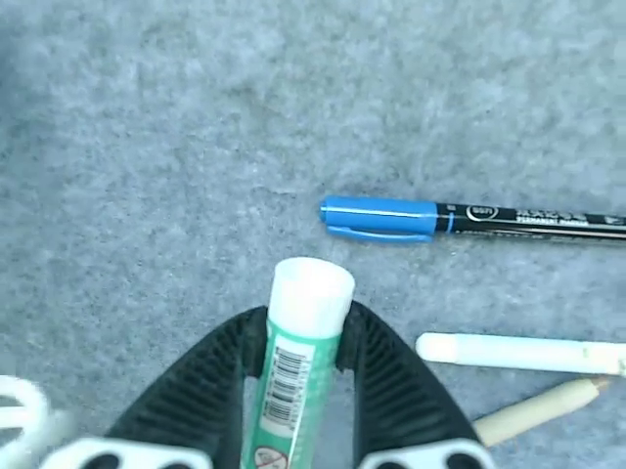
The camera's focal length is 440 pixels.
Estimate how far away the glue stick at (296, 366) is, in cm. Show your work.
True span ≈ 1.9 cm
Endpoints: (264, 360), (332, 374)
Apparent span = √((332 - 264)² + (374 - 360)²) = 69 px
Distance = focal length · true span / apparent span = 440 · 1.9 / 69 = 12.1 cm
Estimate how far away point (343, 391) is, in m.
0.189
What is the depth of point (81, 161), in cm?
16.0
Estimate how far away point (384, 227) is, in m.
0.152
